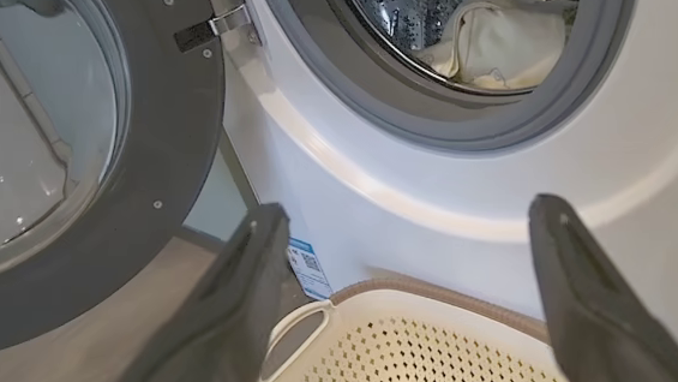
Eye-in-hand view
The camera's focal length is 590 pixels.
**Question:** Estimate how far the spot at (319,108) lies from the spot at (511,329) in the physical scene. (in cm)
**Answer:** 27.4 centimetres

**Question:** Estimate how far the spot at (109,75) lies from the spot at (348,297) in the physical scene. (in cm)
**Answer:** 31.7 centimetres

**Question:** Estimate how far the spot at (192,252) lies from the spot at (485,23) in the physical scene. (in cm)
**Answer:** 74.5 centimetres

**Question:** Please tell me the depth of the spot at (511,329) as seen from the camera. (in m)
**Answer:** 0.531 metres

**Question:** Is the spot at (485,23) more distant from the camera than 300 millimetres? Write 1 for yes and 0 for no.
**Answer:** 1

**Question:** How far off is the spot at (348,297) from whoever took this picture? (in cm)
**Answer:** 63.4 centimetres

